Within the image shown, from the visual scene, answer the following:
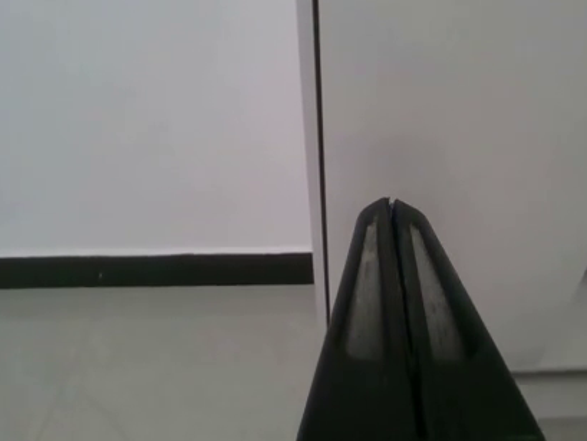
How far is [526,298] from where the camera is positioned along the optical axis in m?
0.482

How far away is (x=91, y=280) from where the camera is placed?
3.128 feet

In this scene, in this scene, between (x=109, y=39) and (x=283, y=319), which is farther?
(x=283, y=319)

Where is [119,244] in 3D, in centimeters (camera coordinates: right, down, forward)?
(-31.6, 4.6, 91.0)

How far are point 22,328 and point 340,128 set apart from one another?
32.07 inches

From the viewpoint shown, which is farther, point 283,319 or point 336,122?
point 283,319

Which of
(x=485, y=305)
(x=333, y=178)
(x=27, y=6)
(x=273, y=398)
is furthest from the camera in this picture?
(x=273, y=398)

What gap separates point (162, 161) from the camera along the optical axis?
78.8 centimetres

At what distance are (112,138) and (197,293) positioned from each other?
0.331m

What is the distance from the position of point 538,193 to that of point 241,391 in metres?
0.580

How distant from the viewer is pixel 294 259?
88.6 cm

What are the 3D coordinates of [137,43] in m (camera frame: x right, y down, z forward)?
(-0.208, -0.237, 0.669)

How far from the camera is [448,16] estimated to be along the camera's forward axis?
30.7 cm

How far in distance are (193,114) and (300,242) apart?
0.959 feet

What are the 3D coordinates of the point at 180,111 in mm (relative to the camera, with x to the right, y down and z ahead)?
(-165, -161, 725)

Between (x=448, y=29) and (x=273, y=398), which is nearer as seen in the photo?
(x=448, y=29)

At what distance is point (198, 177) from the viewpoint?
799mm

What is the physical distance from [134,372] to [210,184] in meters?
0.346

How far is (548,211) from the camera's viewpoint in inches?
16.00

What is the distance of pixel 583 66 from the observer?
0.321m

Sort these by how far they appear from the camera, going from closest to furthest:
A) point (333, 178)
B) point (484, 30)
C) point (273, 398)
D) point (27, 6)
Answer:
point (484, 30) → point (333, 178) → point (27, 6) → point (273, 398)

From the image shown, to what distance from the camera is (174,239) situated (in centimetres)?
89.3

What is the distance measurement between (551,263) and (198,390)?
23.31 inches
